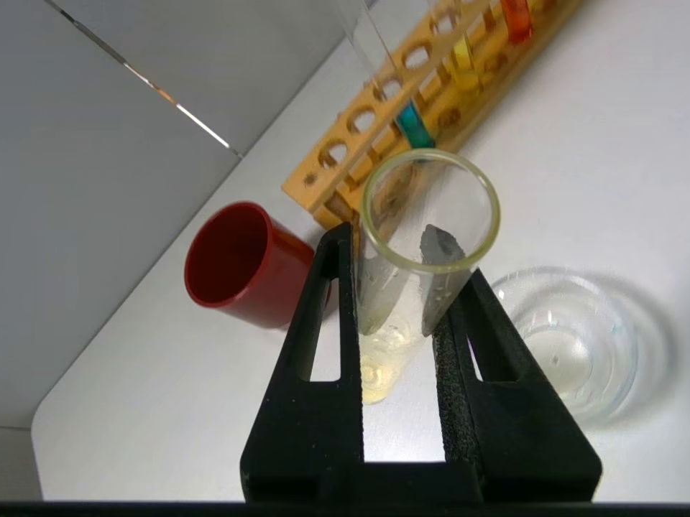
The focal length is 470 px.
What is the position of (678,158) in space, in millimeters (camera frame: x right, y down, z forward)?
(209, -63, 285)

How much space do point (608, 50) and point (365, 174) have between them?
0.204m

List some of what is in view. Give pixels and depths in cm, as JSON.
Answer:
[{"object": "tube", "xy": [389, 337], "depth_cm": 11.0}, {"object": "container", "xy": [568, 345], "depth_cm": 27.6}]

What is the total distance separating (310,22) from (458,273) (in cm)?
46.6

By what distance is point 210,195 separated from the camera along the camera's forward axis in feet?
1.702

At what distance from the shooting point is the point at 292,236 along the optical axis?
1.142ft

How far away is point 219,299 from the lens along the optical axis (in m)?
0.350

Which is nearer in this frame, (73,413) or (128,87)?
(128,87)

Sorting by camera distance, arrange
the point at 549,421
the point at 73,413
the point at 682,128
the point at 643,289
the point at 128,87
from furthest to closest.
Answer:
the point at 73,413, the point at 128,87, the point at 682,128, the point at 643,289, the point at 549,421

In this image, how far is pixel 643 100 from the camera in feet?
1.018

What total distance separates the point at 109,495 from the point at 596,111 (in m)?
0.523

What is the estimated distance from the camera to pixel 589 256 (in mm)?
291

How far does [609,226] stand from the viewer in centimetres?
29.1

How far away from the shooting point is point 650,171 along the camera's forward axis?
291 millimetres

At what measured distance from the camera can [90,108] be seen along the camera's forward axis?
1.328 ft

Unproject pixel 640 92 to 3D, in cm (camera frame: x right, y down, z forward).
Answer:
(20.3, -11.4, 31.3)

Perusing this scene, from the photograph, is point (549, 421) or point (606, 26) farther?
point (606, 26)

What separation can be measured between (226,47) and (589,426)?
42.8 cm
